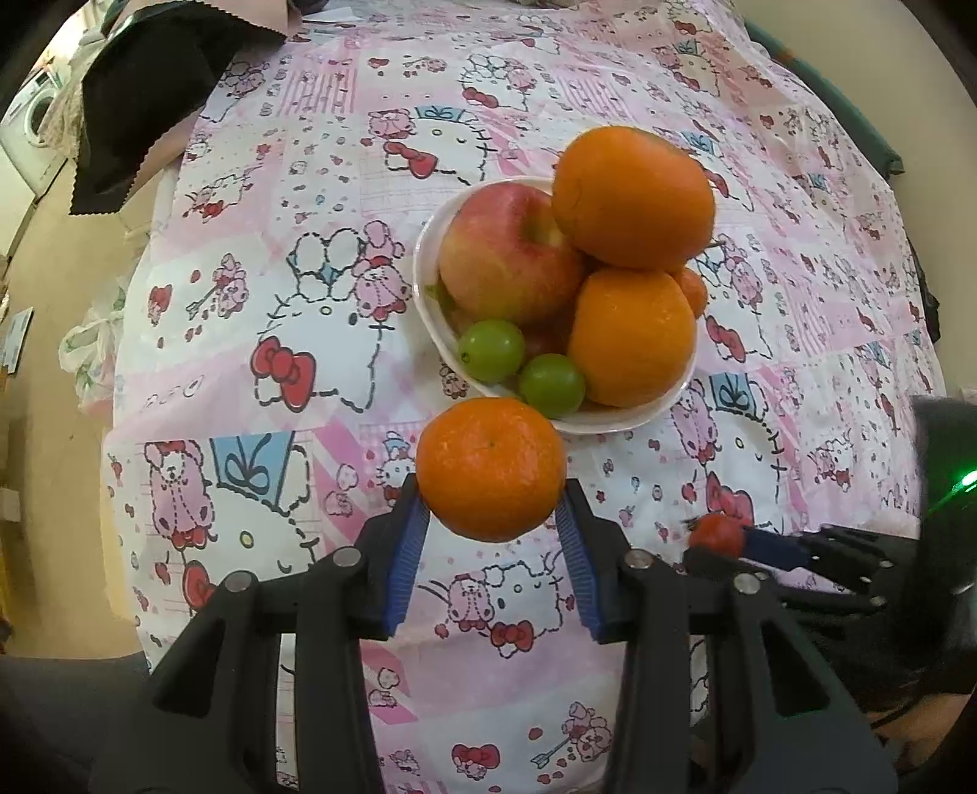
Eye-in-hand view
The physical width of the small orange mandarin comes out to 4.4 cm.
Along the camera's viewing axis, the red apple is 17.2 cm out.
From the lens, the white fruit plate is about 20.3 cm away.
Between the pink cartoon-print tablecloth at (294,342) and the small orange mandarin, the one that lies farther from the camera is the pink cartoon-print tablecloth.
The red apple at (507,257) and the small orange mandarin at (492,468) are 11.2 cm apart.
